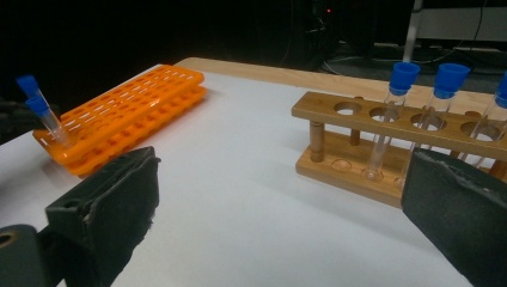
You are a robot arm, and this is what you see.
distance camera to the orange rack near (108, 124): 14 inches
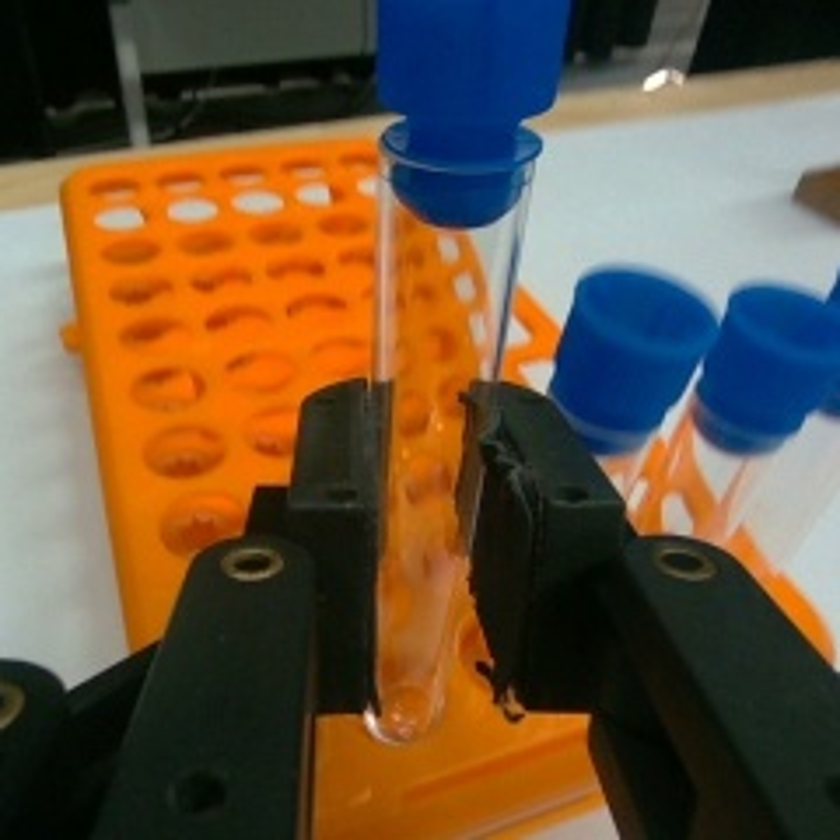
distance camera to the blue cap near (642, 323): 3 inches
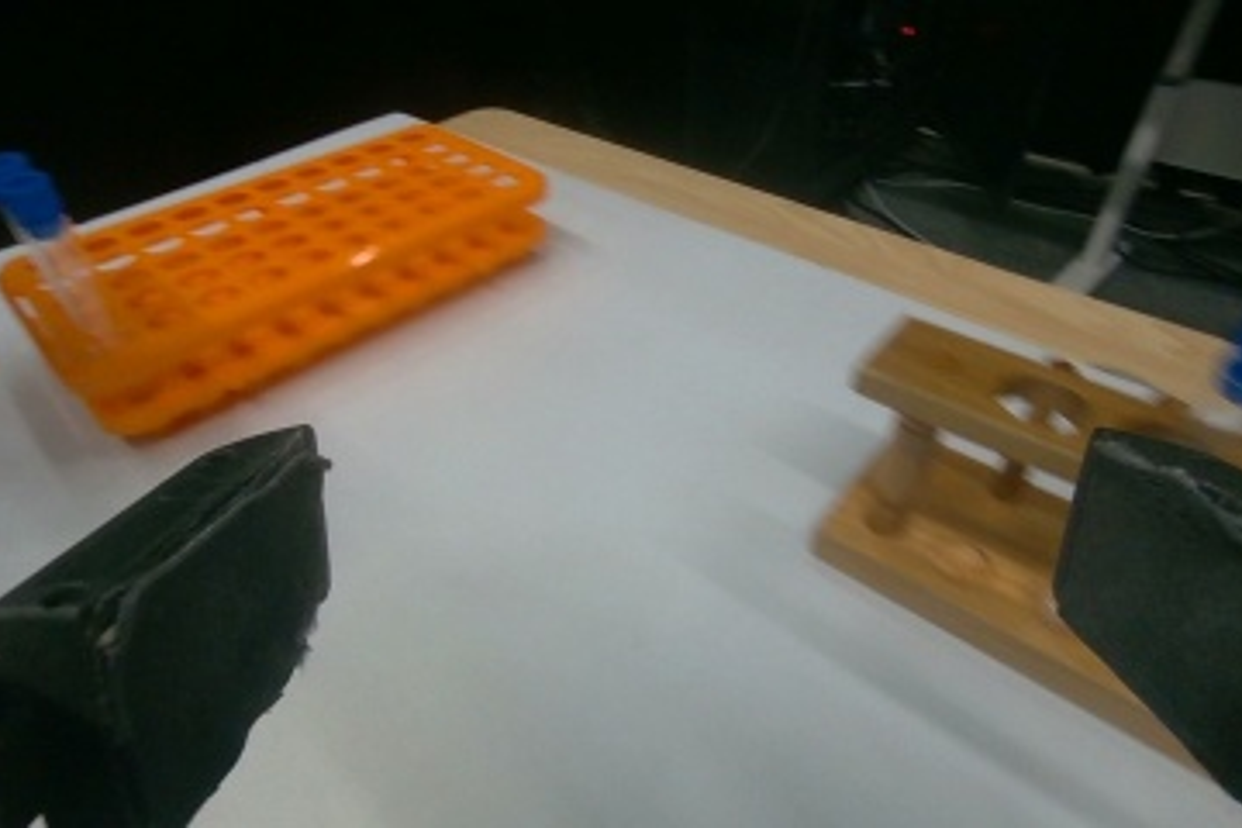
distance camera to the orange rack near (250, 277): 13 inches
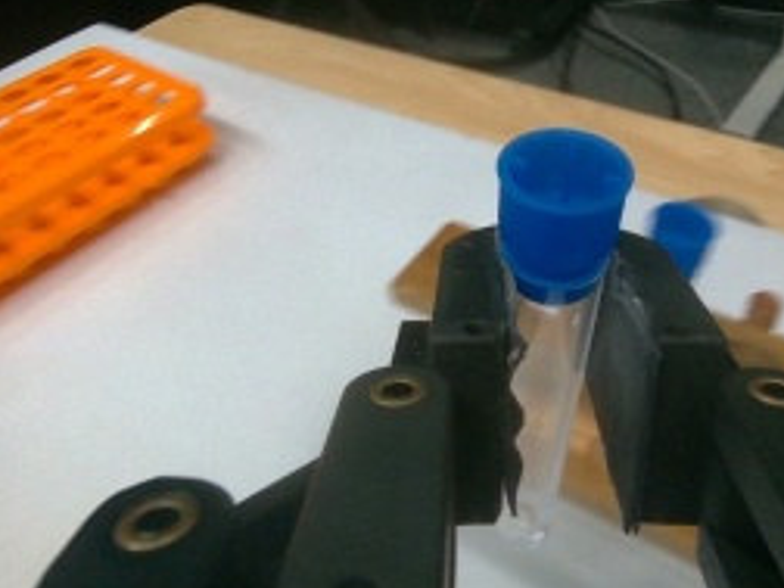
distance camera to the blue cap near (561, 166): 3 inches
